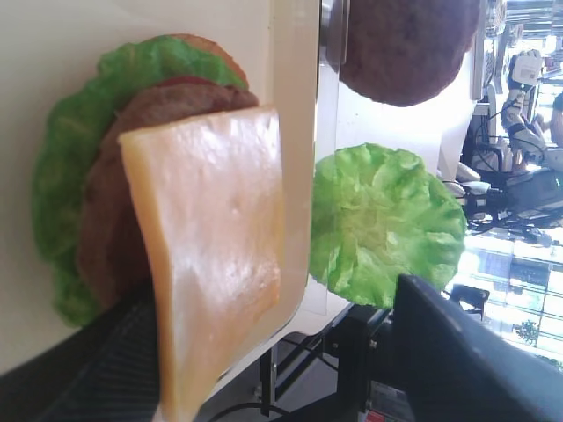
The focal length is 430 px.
**Question:** Which is the more faraway one, the surface at [461, 147] or the surface at [110, 305]?
**Answer:** The surface at [461, 147]

**Question:** What distance separates the surface at [412, 161] from the camera in inches?
**Answer:** 10.9 inches

**Question:** How far is the surface at [412, 161] to the surface at [203, 269] in inches?
**Answer:** 7.8 inches

**Question:** Could you figure out which of the surface at [367, 303] and the surface at [399, 343] is farther away?
**Answer:** The surface at [367, 303]

**Question:** How far from the camera would you say the surface at [203, 269] is in inches?
**Answer:** 4.5 inches

**Question:** What's the as-the-crow-flies distance from the surface at [215, 280] to the surface at [399, 343] in inches?
**Answer:** 2.1 inches

